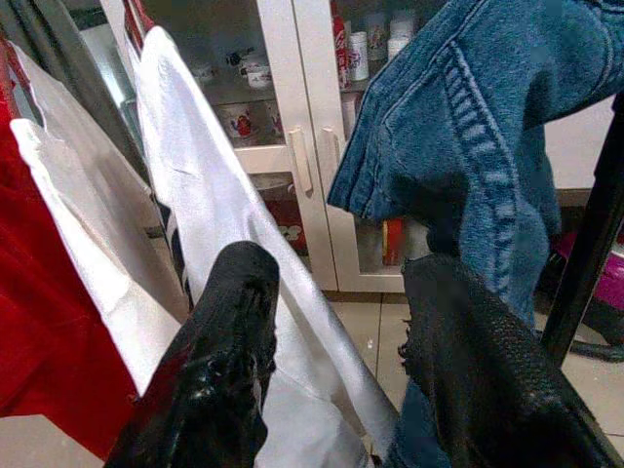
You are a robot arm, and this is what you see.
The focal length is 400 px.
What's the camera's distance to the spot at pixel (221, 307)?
From the lens, the spot at pixel (221, 307) is about 7.2 cm away.
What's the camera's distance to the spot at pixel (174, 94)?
From the lens, the spot at pixel (174, 94) is about 21.2 cm away.
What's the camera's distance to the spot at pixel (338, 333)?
From the lens, the spot at pixel (338, 333) is about 18.3 cm away.
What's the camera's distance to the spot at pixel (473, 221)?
From the lens, the spot at pixel (473, 221) is about 15.8 cm away.
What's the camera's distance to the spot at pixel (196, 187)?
From the lens, the spot at pixel (196, 187) is about 24.5 cm away.
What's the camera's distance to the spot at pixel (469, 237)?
From the lens, the spot at pixel (469, 237) is about 15.9 cm away.
